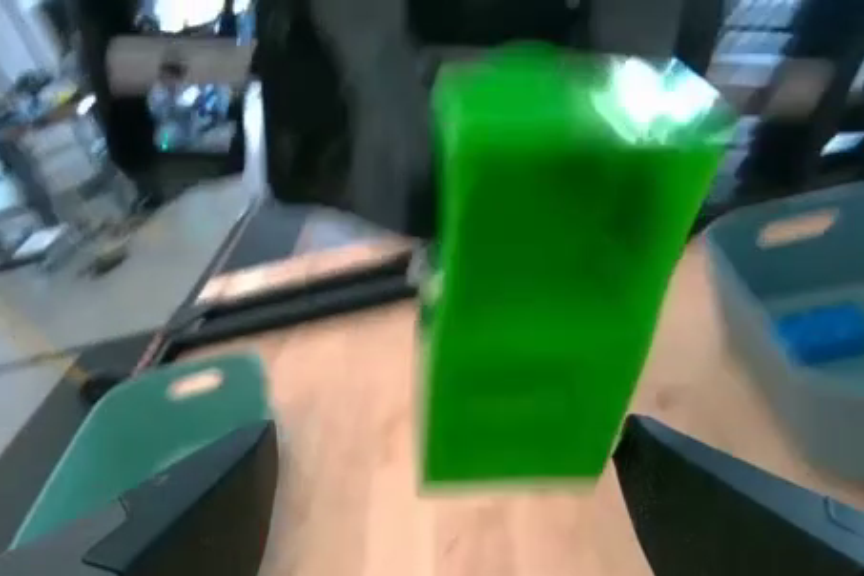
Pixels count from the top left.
Query: What direction, left or right, puts the gripper in line with the green block located at [582, 140]? Answer in a sentence.
Result: The answer is right.
Query: Tell me how far into the scene the green block located at [582, 140] sits, measured from the camera. I need it in centimetres. Round it. Answer in a sentence.
Result: The depth is 7 centimetres.
